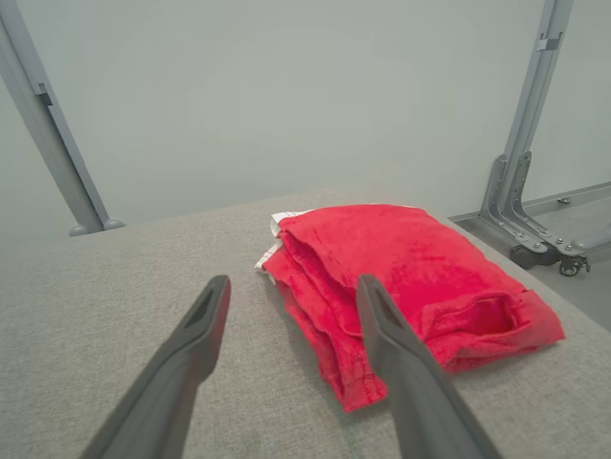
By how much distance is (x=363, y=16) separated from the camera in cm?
60.1

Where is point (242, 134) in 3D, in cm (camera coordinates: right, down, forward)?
(-12.7, -18.8, 63.8)

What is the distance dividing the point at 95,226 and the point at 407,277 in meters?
0.689

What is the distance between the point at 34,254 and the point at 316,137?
53.4 cm

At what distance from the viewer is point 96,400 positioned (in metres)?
0.155

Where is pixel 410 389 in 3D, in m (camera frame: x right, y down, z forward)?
(0.023, 0.035, 0.067)

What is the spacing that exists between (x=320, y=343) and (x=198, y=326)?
0.272 feet

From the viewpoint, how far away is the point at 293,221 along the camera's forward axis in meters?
0.237

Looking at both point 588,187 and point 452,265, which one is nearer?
point 452,265

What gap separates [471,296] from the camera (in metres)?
0.163

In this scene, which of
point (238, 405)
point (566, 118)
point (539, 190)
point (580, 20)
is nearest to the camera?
point (238, 405)

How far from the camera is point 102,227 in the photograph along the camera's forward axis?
0.658 meters

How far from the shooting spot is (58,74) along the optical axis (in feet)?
1.658

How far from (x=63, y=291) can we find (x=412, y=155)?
734 mm

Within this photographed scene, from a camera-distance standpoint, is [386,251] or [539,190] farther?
[539,190]

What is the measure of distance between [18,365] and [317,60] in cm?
62.7

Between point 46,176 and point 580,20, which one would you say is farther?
point 580,20

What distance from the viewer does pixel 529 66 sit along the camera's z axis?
738 millimetres

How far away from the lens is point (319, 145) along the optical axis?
69.7cm

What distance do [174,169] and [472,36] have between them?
66.2cm

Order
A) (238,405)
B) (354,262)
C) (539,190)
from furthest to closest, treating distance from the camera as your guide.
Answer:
(539,190) > (354,262) > (238,405)

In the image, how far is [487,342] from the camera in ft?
0.486

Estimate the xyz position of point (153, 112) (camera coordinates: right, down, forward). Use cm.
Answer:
(-27.8, -21.3, 57.3)
